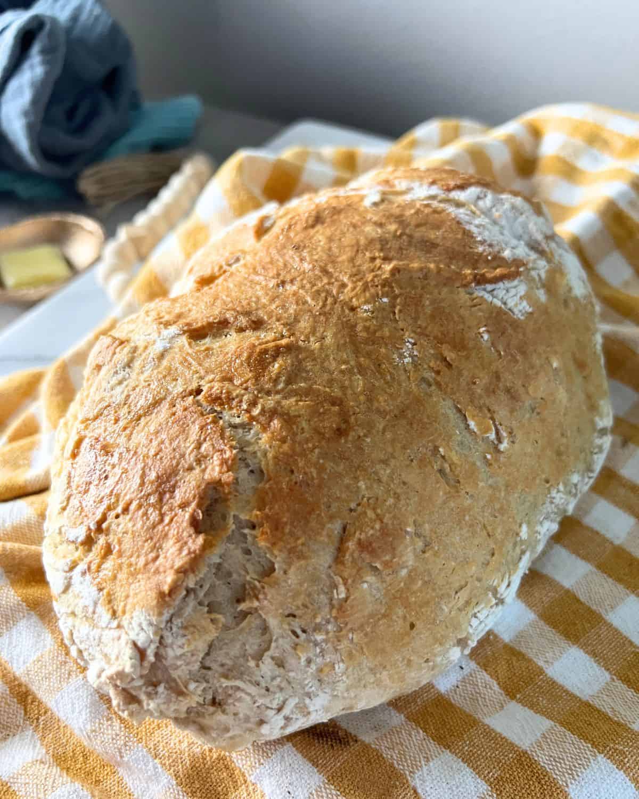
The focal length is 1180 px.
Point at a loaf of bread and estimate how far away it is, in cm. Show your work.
Pixel: (324, 456)
Opposite edges: (96, 684), (551, 225)
Apparent span = sqrt((551 - 96)^2 + (684 - 225)^2) = 646 px
Physical span ≈ 22.0 cm
Depth = focal length * physical span / apparent span = 1180 * 22.0 / 646 = 40.2 cm
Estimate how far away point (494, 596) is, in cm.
42.2
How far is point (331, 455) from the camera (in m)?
0.388
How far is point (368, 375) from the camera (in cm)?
40.7
